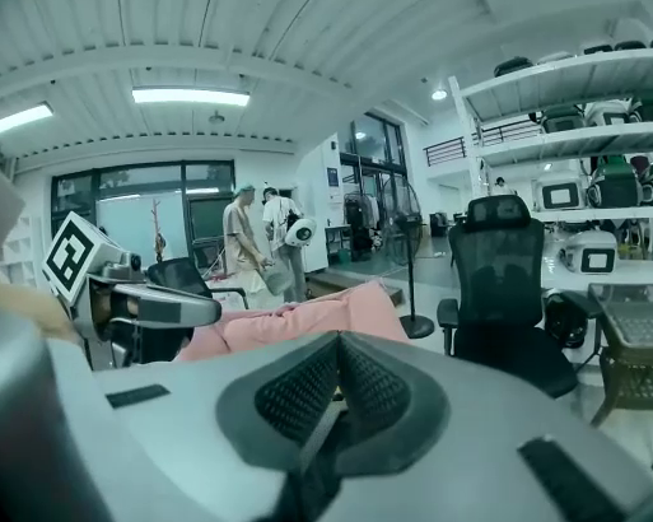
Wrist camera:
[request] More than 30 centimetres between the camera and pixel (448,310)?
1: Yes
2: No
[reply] 1
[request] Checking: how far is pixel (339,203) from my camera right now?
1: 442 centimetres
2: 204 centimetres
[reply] 1
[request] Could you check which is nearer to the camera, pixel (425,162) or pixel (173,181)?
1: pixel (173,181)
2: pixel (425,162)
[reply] 1
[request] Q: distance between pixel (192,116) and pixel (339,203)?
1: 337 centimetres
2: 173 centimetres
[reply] 1
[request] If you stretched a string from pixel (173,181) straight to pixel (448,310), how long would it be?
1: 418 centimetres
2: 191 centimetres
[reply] 1
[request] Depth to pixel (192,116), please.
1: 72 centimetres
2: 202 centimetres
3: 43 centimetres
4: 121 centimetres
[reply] 2
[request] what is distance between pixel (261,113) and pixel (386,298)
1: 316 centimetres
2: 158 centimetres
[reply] 1
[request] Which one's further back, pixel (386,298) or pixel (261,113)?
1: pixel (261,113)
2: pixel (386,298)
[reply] 1
